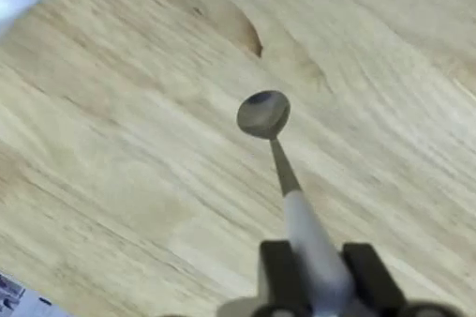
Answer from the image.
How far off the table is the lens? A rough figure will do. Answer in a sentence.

The camera is 300mm above the table.

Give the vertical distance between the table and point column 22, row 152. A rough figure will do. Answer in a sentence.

Relative to the table, the height of point column 22, row 152 is 0mm.

